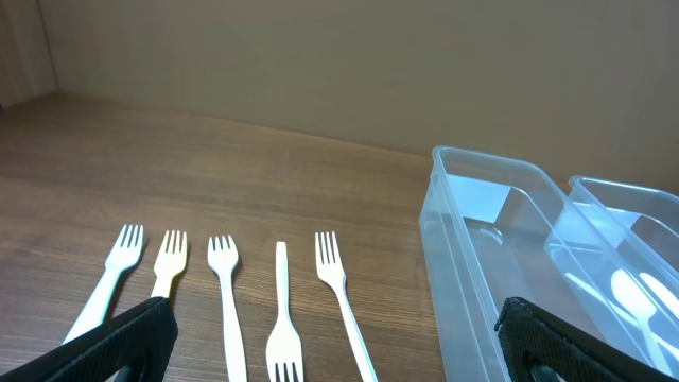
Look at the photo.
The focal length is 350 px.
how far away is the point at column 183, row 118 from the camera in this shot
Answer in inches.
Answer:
approx. 24 inches
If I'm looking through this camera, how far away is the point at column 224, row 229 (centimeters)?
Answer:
approx. 37 centimeters
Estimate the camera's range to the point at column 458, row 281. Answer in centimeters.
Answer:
approx. 26 centimeters
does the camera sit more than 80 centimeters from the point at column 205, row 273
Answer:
no
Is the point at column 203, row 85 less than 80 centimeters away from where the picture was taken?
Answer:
yes
